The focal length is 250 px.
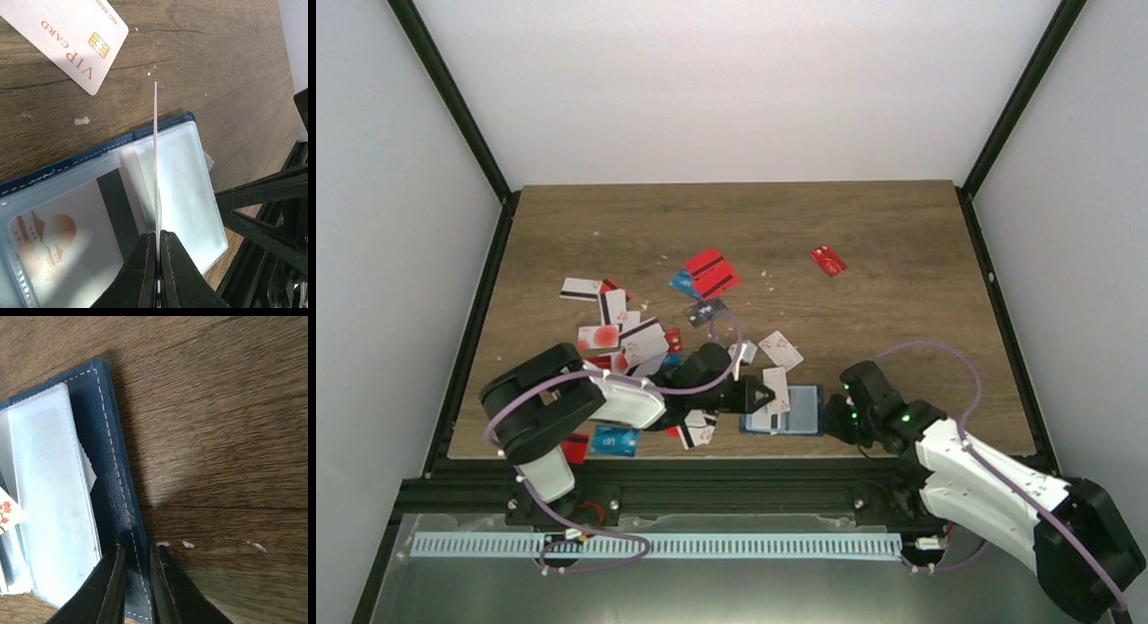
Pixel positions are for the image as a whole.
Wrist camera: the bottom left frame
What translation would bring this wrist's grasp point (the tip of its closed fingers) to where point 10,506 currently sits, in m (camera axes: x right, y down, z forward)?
(-0.056, -0.018, 0.009)

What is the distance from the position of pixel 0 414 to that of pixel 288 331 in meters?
0.107

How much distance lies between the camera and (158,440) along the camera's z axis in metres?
0.087

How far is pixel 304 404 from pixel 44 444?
0.082m

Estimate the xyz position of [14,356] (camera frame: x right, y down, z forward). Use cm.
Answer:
(-6.3, -5.1, 10.7)

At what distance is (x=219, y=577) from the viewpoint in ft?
0.291

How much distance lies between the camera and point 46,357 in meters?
0.100

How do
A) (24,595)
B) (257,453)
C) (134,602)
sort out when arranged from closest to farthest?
(257,453) < (134,602) < (24,595)

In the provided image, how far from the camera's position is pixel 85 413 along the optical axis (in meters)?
0.086

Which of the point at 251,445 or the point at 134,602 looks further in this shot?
the point at 134,602

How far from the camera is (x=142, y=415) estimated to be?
8.8 centimetres

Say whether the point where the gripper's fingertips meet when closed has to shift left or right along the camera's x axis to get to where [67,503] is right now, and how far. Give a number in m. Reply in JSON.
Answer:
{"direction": "left", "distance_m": 0.026}

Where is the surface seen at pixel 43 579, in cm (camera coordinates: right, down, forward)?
(-4.9, 4.9, 10.8)

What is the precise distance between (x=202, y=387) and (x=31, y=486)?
0.074 metres

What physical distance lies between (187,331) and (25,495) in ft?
0.280

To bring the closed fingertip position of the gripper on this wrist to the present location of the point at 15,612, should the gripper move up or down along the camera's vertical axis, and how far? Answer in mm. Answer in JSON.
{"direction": "down", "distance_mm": 60}

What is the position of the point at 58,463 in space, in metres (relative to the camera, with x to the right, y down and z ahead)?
(-0.035, -0.002, 0.088)

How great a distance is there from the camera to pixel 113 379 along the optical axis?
8.9cm

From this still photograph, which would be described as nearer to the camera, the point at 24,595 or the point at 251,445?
the point at 251,445

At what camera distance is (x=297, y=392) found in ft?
0.222

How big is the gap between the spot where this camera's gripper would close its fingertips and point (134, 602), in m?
0.018

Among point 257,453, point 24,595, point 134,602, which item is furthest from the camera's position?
point 24,595

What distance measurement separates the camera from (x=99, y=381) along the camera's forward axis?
8.2cm

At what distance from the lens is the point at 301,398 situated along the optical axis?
0.222 feet

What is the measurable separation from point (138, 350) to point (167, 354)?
1.1 cm

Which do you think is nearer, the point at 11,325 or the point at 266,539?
the point at 266,539
